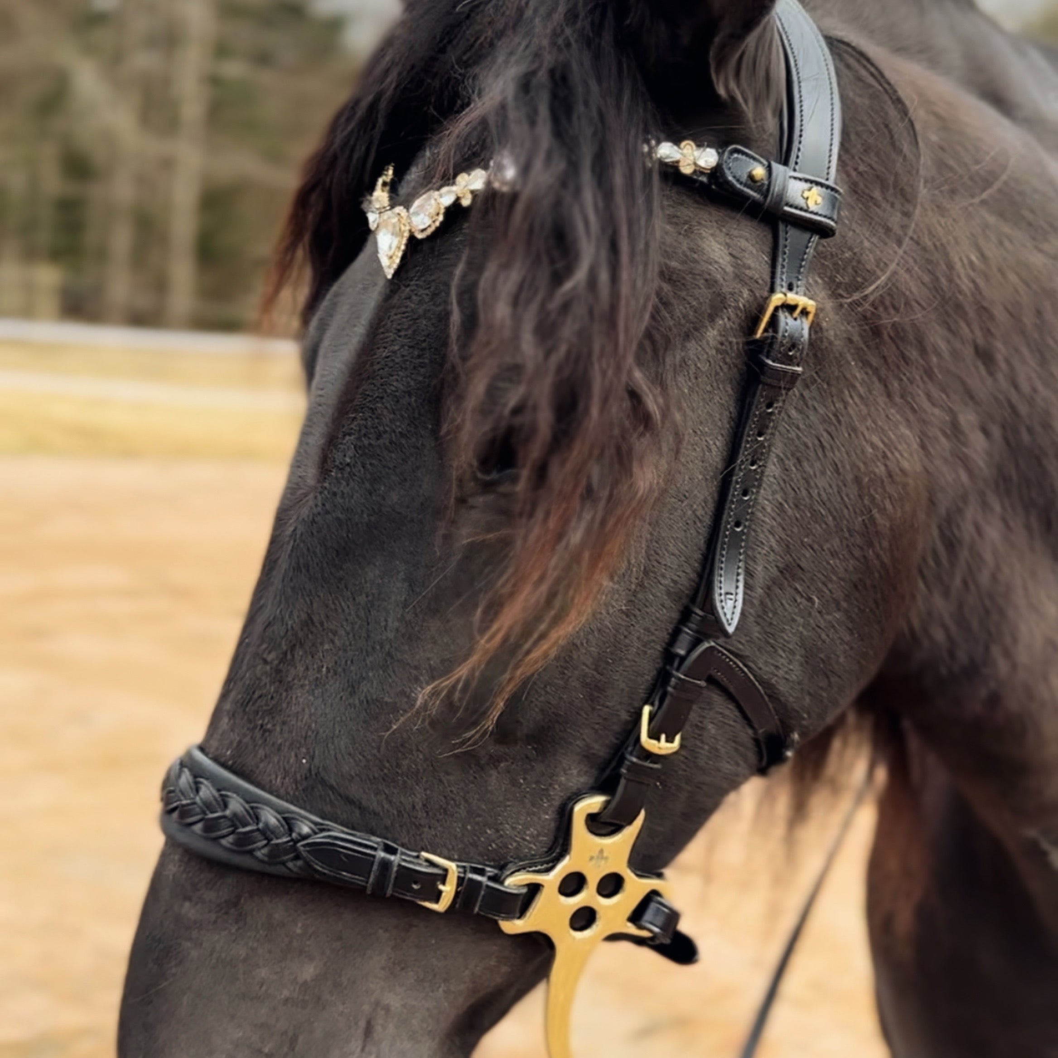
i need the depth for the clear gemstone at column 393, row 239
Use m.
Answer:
Roughly 0.857 m.
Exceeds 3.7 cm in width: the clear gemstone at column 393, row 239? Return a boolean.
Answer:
False
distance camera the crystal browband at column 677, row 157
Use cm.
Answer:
I'd estimate 84.2 cm.
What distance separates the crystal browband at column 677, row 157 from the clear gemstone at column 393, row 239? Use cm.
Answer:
Approximately 13.9 cm.
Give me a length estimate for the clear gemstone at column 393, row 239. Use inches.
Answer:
I'd put the clear gemstone at column 393, row 239 at 1.3 in.
